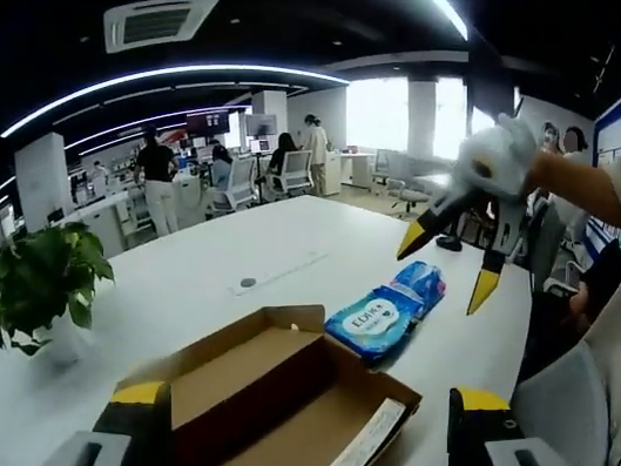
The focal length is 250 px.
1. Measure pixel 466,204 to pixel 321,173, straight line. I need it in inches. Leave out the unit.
142.1
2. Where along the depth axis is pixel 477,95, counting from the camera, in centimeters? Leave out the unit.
65.8
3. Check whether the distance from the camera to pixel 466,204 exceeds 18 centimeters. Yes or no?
Yes.
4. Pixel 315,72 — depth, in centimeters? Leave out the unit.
423.8
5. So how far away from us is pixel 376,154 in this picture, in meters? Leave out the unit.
4.397
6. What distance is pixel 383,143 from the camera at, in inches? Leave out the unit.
182.9
